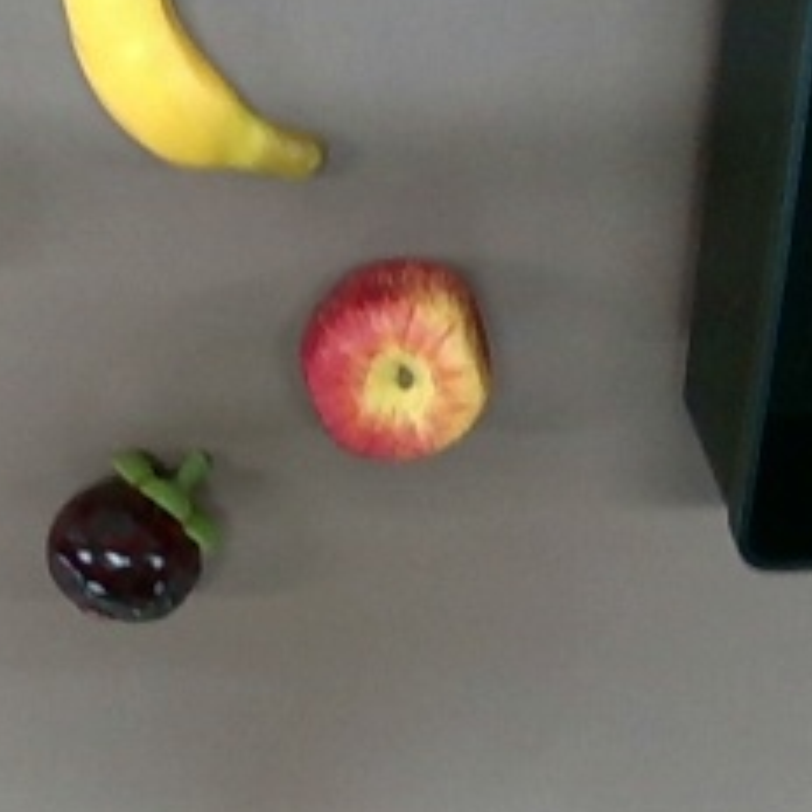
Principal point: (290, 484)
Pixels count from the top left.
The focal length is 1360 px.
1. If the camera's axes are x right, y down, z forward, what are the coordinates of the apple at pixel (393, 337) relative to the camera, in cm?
(3.6, -5.1, 47.1)
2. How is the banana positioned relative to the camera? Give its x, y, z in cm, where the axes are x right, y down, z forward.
(-4.7, -13.9, 45.9)
